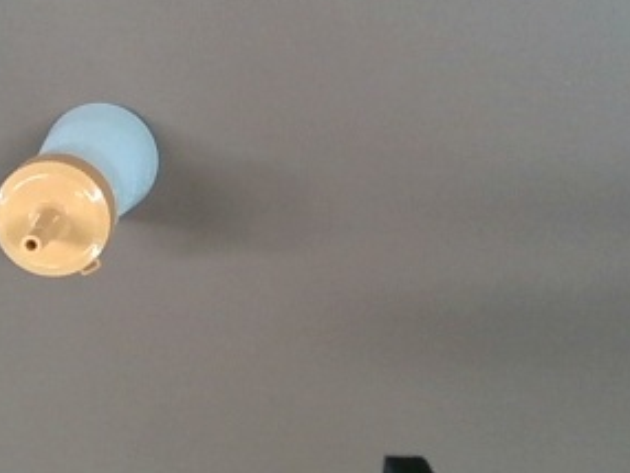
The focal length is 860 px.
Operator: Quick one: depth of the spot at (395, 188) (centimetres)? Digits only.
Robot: 53.9
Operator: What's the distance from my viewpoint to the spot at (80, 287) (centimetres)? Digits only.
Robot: 53.7
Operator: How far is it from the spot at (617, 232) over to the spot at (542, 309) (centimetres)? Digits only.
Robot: 6.6
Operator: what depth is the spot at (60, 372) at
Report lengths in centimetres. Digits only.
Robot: 55.1
